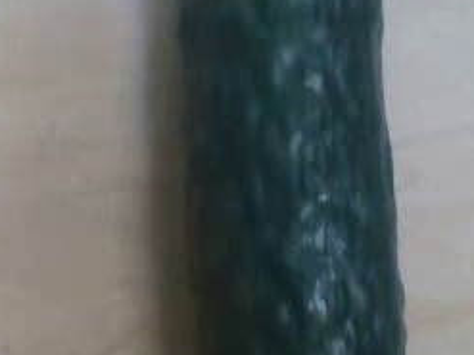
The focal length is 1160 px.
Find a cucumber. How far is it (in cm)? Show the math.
Location: (294, 246)
Edges: (193, 246), (396, 234)
Size in pixels = √((396 − 193)² + (246 − 234)²) = 203 px
Real size ≈ 3.2 cm
Distance = focal length × real size ÷ size in pixels = 1160 × 3.2 ÷ 203 = 18.3 cm
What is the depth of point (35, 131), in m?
0.238
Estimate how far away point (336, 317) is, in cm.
17.5
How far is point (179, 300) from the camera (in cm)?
22.9
